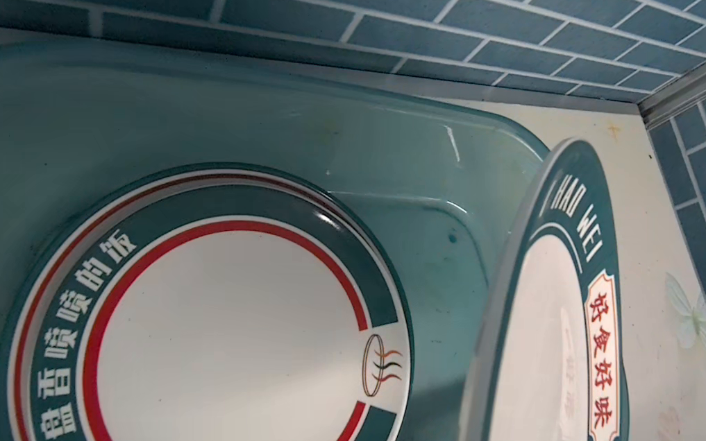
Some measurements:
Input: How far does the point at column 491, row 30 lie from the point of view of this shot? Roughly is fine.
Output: 15 inches
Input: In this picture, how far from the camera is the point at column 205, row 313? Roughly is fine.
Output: 11 inches
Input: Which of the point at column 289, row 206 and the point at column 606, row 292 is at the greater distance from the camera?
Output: the point at column 289, row 206
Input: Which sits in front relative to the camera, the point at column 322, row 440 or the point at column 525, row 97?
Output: the point at column 322, row 440
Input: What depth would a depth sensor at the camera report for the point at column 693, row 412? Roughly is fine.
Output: 17 inches
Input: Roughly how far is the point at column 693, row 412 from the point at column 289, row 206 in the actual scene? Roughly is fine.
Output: 19 inches
